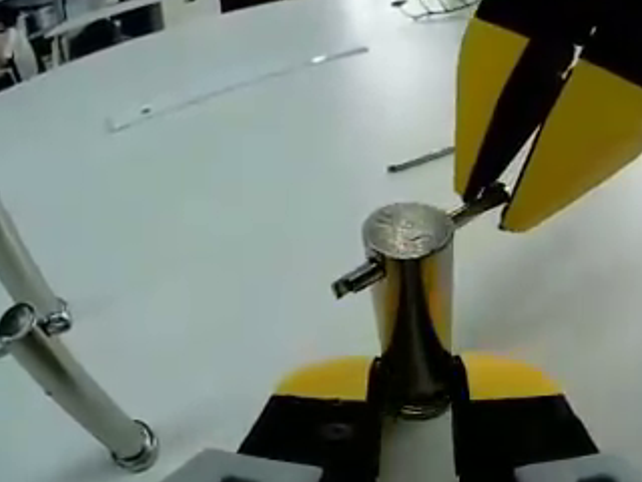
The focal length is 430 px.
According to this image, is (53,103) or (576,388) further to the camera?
(53,103)

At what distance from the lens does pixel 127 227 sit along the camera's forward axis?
22.2cm

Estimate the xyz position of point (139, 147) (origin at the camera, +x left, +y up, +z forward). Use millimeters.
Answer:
(146, 67, 309)

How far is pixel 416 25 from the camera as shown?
53.3cm

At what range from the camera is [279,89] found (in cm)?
36.9

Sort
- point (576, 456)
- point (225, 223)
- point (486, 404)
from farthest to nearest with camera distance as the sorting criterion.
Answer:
point (225, 223)
point (486, 404)
point (576, 456)

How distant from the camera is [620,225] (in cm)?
16.3

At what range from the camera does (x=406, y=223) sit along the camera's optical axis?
9.2cm

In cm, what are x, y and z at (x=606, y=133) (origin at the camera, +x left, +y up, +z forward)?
(-6.0, 2.1, 7.3)

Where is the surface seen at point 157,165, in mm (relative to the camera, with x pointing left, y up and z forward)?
(115, 47, 278)

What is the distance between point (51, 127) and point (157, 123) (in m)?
0.173

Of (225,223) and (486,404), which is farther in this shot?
(225,223)

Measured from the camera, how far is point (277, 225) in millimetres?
206

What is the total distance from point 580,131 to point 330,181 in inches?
6.40

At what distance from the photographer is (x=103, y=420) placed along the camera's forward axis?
0.102m

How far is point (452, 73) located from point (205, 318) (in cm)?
31.0

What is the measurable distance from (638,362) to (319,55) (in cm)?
43.3

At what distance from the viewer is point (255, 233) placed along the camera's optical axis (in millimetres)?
203

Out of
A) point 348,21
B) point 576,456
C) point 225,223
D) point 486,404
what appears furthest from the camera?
point 348,21

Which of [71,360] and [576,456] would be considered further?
[71,360]

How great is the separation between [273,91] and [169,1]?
257.5 centimetres

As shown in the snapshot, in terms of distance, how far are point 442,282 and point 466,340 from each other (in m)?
0.058

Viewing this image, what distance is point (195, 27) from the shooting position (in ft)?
2.518
